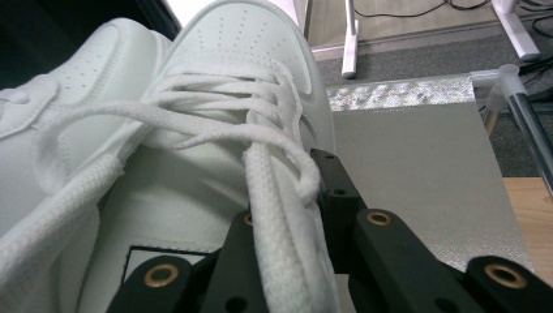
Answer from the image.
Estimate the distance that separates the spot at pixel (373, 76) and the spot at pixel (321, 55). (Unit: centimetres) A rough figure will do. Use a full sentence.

The segment joining the spot at pixel (373, 76) and the spot at pixel (321, 55) has a length of 38 cm.

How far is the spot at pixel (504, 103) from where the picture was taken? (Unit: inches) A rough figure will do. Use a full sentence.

The camera sees the spot at pixel (504, 103) at a depth of 8 in.

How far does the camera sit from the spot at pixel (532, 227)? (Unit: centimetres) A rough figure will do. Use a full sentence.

The distance between the lens and the spot at pixel (532, 227) is 31 cm.

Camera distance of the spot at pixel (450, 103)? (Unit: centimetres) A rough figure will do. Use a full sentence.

The spot at pixel (450, 103) has a depth from the camera of 19 cm.

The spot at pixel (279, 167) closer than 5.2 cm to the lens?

no

